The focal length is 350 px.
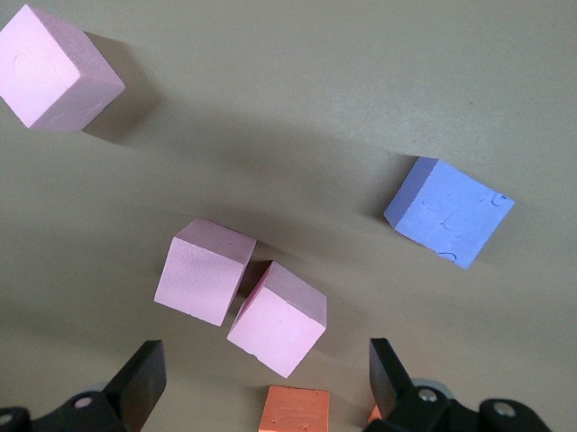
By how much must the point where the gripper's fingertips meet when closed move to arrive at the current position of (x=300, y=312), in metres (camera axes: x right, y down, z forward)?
(0.019, 0.016, 0.113)

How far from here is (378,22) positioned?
277 millimetres

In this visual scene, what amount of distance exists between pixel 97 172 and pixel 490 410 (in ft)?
1.15

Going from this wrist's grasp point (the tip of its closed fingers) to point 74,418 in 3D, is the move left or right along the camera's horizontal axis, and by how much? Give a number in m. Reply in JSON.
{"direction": "left", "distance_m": 0.049}

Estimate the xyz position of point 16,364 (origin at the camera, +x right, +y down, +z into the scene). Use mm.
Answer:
(-310, 168, 392)

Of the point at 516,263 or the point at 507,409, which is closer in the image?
the point at 507,409

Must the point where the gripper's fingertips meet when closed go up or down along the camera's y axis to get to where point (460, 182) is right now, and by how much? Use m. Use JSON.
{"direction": "up", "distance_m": 0.084}

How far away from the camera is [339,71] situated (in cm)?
28.8

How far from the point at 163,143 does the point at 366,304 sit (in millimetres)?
242

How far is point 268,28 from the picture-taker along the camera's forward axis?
0.29m

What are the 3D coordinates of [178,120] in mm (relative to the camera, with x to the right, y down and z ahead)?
(-100, -87, 311)

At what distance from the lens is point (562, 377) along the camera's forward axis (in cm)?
32.7

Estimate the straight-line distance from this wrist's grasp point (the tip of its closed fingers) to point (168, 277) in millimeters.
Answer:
142

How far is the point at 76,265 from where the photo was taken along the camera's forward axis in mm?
355

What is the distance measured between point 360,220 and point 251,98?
0.471ft

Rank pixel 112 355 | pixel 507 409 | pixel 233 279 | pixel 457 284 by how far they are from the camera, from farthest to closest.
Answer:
pixel 112 355, pixel 457 284, pixel 233 279, pixel 507 409

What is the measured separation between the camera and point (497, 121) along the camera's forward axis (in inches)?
11.18

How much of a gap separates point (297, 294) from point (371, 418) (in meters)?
0.17

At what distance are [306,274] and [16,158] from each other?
303mm

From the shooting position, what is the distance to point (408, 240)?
1.029 feet

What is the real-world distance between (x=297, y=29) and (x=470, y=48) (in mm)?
138

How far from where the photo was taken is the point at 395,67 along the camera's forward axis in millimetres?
283

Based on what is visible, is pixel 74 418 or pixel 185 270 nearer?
pixel 74 418

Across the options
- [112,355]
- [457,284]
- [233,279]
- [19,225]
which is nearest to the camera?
[233,279]

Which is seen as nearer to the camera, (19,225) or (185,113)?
(185,113)

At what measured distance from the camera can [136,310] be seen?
0.36 metres

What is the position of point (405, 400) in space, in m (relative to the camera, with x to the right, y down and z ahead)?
(0.034, 0.055, 0.103)
